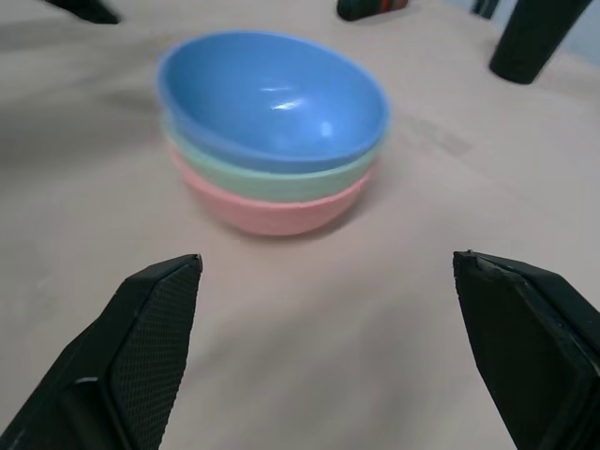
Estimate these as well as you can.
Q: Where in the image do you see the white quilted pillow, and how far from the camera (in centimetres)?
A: I don't see any white quilted pillow in this image.
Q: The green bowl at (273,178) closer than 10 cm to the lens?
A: no
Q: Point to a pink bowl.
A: (273,211)
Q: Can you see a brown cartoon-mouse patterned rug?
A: no
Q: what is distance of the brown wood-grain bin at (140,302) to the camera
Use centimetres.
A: I'd need a view that shows the brown wood-grain bin, and this one doesn't.
